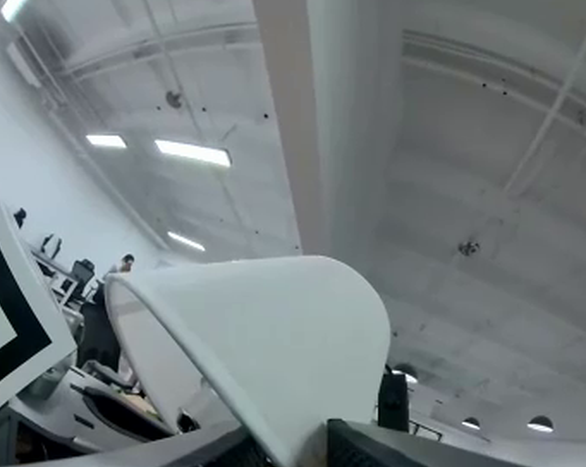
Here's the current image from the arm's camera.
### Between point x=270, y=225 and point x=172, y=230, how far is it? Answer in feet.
12.1

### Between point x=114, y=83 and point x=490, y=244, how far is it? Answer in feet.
21.1

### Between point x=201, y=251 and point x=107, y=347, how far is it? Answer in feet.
18.9

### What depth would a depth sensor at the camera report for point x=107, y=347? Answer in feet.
4.8

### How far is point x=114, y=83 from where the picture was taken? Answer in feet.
13.2

